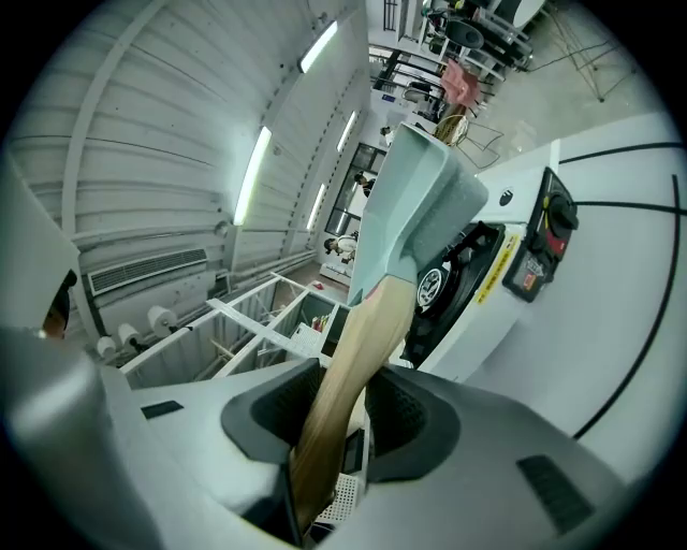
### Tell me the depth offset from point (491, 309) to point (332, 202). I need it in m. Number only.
3.97

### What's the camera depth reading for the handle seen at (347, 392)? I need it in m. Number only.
0.07

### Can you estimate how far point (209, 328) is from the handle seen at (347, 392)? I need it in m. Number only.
1.45

